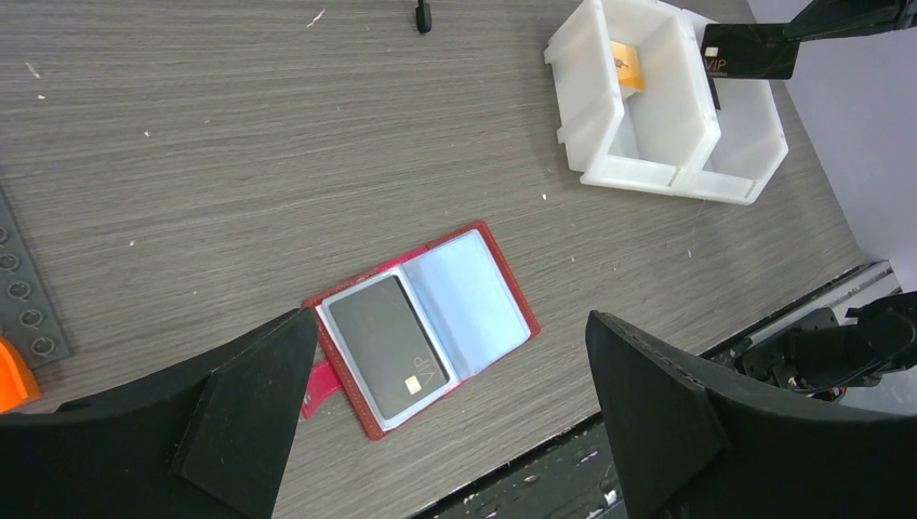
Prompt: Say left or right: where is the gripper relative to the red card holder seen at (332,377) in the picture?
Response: Right.

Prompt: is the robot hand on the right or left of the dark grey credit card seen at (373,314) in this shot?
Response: Right.

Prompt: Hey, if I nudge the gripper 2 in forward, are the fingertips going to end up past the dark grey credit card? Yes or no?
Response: No.

